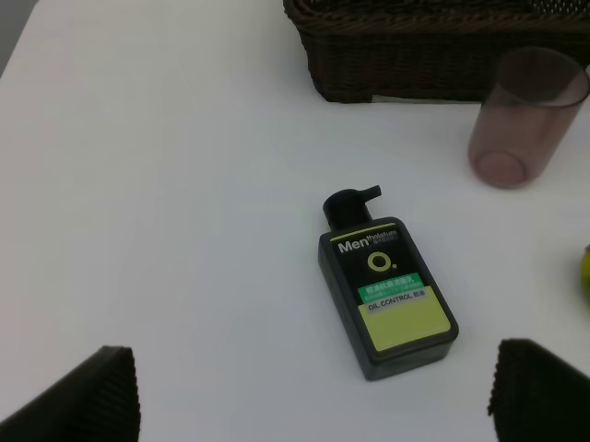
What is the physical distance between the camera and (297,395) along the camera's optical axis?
1.227ft

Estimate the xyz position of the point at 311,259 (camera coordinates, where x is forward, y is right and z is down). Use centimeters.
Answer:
(43.9, 0.9, 2.8)

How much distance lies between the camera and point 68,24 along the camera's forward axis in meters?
0.62

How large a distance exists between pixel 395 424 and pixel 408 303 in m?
0.08

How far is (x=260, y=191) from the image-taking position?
482mm

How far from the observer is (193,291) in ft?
1.38

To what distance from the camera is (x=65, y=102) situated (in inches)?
21.47

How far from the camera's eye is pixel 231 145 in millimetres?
513

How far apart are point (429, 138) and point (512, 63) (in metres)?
0.11

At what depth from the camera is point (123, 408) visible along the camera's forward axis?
11.3 centimetres

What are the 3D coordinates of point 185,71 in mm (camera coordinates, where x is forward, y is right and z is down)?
(577, -117, -156)

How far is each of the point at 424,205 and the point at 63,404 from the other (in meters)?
0.41

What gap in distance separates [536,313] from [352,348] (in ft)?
0.46

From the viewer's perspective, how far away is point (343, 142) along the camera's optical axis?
1.701 ft

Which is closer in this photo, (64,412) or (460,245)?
(64,412)

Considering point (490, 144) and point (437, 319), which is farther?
point (490, 144)

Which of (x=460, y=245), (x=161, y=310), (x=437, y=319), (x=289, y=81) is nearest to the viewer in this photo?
(x=437, y=319)

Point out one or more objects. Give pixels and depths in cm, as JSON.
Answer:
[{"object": "pump bottle", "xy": [386, 300], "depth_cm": 37.5}, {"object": "table", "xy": [137, 184], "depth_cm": 48.4}]
